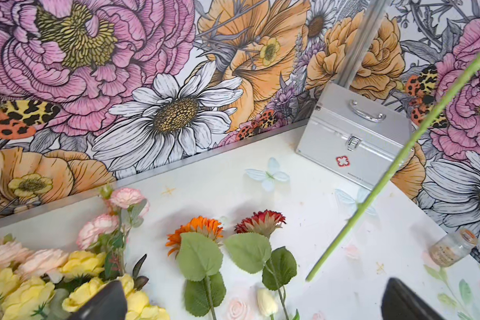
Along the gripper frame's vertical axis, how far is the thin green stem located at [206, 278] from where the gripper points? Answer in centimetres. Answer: 30 cm down
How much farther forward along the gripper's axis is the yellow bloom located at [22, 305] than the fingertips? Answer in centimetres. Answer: 15 cm
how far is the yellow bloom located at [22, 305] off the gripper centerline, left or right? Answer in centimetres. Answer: 30 cm to the left
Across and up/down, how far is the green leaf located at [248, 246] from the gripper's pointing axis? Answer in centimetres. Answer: 2 cm to the left / 30 cm down
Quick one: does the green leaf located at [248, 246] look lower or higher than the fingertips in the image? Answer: higher
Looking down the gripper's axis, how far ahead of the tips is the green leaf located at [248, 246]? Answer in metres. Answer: 0.31 m
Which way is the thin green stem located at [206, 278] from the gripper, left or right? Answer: left
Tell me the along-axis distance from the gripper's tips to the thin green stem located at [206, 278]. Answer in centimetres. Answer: 24 cm
